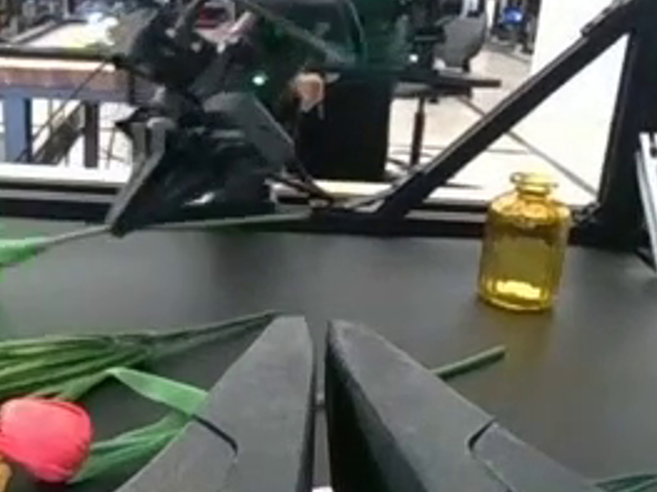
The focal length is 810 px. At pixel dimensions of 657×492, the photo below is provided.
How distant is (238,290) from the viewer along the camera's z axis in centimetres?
63.2

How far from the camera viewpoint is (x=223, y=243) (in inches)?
28.60

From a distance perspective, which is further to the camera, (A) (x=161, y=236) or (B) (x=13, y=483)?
(A) (x=161, y=236)

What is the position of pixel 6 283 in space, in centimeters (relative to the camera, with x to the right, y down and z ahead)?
(-25.2, 2.9, 61.2)

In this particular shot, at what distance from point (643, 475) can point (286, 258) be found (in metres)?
0.349

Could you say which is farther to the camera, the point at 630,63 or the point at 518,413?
the point at 630,63

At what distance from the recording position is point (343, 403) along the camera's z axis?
0.289ft

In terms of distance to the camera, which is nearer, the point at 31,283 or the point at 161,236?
the point at 31,283

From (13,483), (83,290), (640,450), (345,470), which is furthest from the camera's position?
(83,290)

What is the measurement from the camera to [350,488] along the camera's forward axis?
0.088m

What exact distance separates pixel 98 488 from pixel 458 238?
487 mm

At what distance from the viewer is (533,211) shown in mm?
624

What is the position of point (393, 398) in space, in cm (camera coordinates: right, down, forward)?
(0.6, 1.5, 8.1)

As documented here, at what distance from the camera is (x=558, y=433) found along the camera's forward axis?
1.571 feet

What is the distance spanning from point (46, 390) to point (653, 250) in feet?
1.811

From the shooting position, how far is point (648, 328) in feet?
2.071

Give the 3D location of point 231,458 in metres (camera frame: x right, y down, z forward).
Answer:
(-0.008, 0.017, 0.067)

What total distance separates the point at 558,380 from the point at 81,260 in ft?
1.250

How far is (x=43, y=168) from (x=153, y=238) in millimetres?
218

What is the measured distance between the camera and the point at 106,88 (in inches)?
71.08

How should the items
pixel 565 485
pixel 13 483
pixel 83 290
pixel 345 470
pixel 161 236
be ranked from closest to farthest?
1. pixel 565 485
2. pixel 345 470
3. pixel 13 483
4. pixel 83 290
5. pixel 161 236

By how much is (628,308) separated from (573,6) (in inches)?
154.57

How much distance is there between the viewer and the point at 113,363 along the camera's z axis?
0.492m
